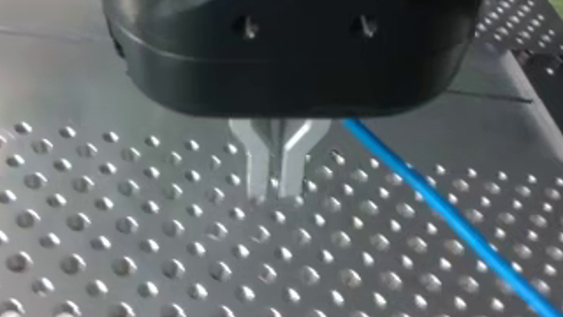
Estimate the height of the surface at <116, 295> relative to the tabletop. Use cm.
0.0 cm.
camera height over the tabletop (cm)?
20.1 cm.
